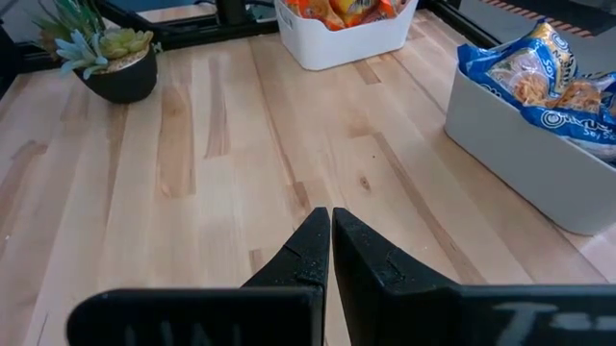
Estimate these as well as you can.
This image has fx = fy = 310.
The camera sees the point at (578, 179) at a depth of 0.25 m.
The real-world distance between the point at (578, 179) and the point at (200, 52) is approximately 0.52 m.
Relative to the camera, the point at (373, 47) sits at a depth of 0.47 m.
The point at (229, 147) and the point at (373, 47) sit about 0.27 m from each other.
Seen from the camera, the point at (509, 330) lies at a depth of 0.04 m.
